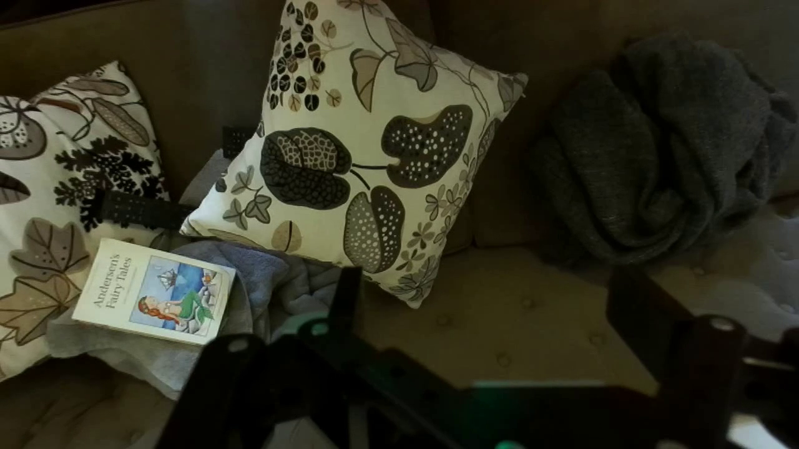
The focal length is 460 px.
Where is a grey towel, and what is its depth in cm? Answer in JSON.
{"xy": [656, 156], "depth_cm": 72.0}
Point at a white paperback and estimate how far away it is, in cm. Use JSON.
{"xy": [156, 292], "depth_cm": 70.3}
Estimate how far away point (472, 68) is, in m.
0.704
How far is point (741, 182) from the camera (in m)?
0.720
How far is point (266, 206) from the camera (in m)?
0.610
